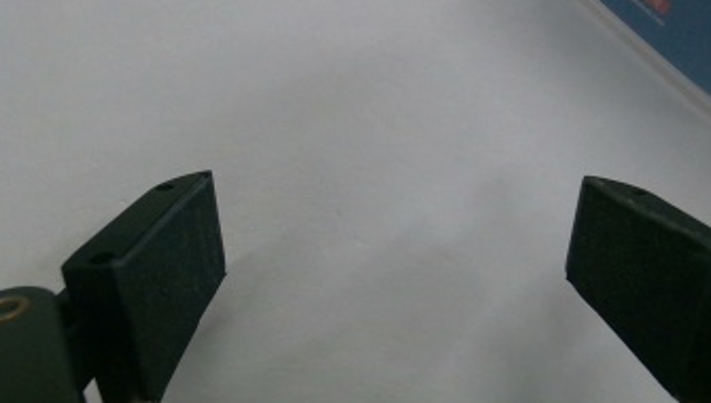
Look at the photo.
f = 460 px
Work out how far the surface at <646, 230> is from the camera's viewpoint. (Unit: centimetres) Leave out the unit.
8.1
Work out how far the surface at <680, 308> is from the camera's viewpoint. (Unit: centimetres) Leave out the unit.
7.3
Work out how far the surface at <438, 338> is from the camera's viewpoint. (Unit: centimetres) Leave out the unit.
11.5
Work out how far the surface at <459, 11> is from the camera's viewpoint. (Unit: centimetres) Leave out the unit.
17.0
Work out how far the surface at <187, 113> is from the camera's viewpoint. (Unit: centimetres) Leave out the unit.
13.9
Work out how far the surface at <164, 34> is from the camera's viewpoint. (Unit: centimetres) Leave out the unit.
15.3
